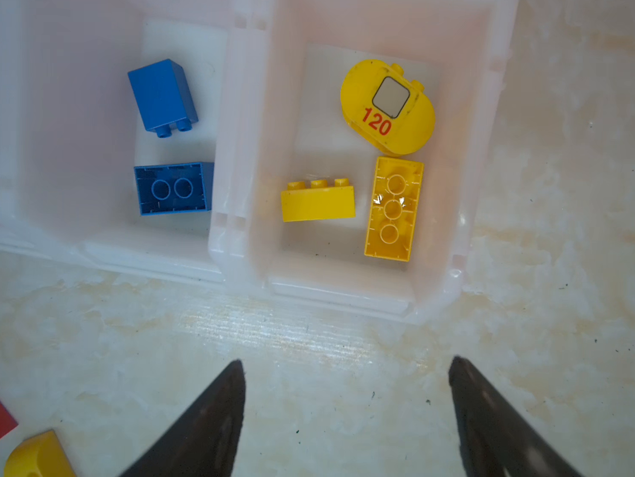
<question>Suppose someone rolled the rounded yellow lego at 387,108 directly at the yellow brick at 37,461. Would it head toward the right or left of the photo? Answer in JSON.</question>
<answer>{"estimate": "left"}</answer>
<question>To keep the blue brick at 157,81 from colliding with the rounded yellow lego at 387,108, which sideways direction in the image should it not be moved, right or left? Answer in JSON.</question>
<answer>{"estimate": "right"}</answer>
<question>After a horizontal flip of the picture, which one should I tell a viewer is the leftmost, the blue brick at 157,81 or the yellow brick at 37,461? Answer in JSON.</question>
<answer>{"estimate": "the blue brick"}</answer>
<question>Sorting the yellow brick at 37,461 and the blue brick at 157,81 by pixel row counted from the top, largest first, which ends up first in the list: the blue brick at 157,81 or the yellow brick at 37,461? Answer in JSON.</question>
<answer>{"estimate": "the yellow brick"}</answer>
